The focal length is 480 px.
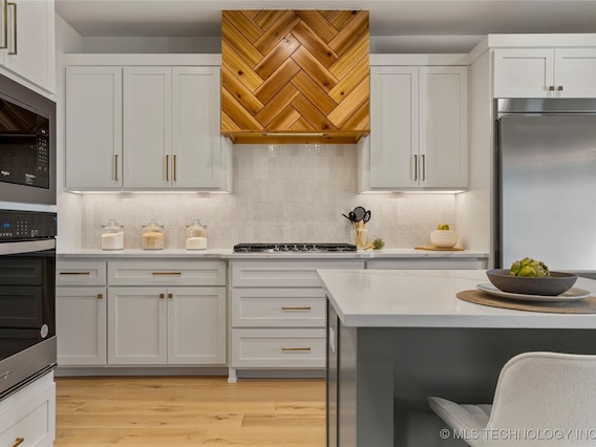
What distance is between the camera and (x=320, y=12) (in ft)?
11.3

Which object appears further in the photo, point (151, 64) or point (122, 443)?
point (151, 64)

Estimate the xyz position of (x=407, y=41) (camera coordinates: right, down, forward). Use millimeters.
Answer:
(896, -1489, 3912)

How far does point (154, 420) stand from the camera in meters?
2.63

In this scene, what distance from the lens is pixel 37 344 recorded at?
1.89 meters

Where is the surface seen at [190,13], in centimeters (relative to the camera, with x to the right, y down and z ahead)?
(-77, -151, 343)

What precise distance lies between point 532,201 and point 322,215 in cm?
155

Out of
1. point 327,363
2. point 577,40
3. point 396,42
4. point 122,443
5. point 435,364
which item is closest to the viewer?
point 435,364

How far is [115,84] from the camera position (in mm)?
3498

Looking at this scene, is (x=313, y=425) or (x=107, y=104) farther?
(x=107, y=104)

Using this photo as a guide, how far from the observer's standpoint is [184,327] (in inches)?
130

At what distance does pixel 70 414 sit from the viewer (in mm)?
2692

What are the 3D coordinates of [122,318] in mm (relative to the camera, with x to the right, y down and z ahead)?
(-1217, 657, 3303)

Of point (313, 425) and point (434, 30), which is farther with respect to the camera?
point (434, 30)

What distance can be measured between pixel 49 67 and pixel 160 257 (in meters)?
1.55

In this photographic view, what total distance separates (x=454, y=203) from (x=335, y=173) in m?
1.00

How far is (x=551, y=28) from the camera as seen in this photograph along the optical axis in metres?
3.76

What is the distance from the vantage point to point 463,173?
3.56 meters

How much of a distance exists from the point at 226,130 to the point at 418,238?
1.77 meters

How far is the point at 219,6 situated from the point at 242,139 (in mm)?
962

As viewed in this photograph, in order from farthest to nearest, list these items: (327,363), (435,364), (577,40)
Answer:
1. (577,40)
2. (327,363)
3. (435,364)

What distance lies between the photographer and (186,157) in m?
3.52

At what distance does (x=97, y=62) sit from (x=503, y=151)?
2.92 meters
